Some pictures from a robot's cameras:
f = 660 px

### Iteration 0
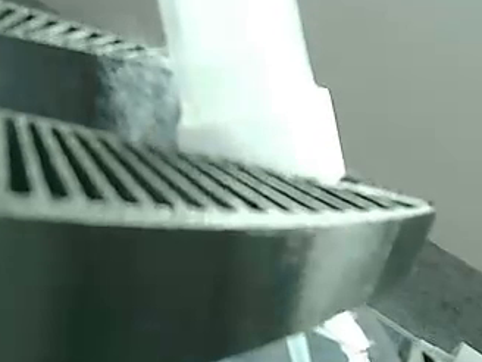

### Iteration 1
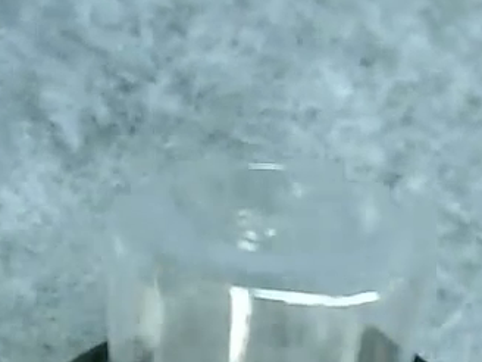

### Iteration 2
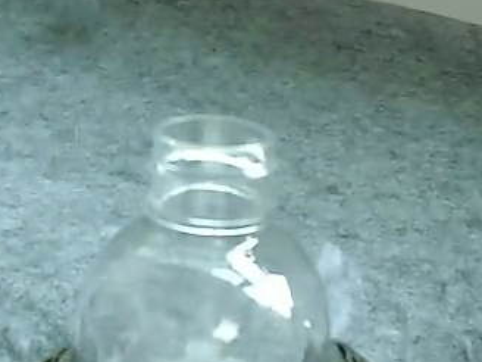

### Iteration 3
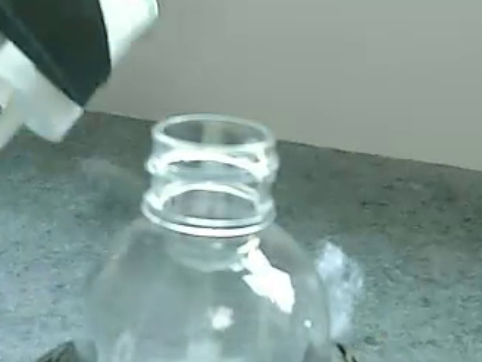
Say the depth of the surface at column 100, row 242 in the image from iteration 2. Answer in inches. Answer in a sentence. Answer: The surface at column 100, row 242 in the image from iteration 2 has a depth from the camera of 10 inches.
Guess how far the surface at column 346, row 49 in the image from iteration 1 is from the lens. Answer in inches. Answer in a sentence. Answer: The camera sees the surface at column 346, row 49 in the image from iteration 1 at a depth of 5 inches.
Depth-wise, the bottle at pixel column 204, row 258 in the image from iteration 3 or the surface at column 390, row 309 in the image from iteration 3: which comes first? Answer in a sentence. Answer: Depth-wise, of the bottle at pixel column 204, row 258 in the image from iteration 3 and the surface at column 390, row 309 in the image from iteration 3, the nearer is the bottle at pixel column 204, row 258 in the image from iteration 3.
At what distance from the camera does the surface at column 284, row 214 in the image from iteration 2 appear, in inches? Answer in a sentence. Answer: Relative to the camera, the surface at column 284, row 214 in the image from iteration 2 sits at a depth of 11 inches.
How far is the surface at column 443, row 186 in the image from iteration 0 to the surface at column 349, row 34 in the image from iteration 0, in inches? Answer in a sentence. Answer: The segment joining the surface at column 443, row 186 in the image from iteration 0 and the surface at column 349, row 34 in the image from iteration 0 has a length of 5 inches.
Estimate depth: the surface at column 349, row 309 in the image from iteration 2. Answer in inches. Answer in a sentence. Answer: The surface at column 349, row 309 in the image from iteration 2 sits 9 inches from the camera.
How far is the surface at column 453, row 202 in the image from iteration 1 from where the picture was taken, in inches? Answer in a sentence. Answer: Along the camera's viewing axis, the surface at column 453, row 202 in the image from iteration 1 is 5 inches out.
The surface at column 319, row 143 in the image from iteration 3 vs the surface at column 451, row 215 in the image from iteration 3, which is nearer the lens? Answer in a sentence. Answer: The nearer to the camera, of the surface at column 319, row 143 in the image from iteration 3 and the surface at column 451, row 215 in the image from iteration 3, is the surface at column 451, row 215 in the image from iteration 3.
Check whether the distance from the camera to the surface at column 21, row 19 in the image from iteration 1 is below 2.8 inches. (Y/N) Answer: N.
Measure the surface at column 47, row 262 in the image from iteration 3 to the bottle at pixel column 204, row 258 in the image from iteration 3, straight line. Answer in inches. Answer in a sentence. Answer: The direct distance between the surface at column 47, row 262 in the image from iteration 3 and the bottle at pixel column 204, row 258 in the image from iteration 3 works out to 10 inches.
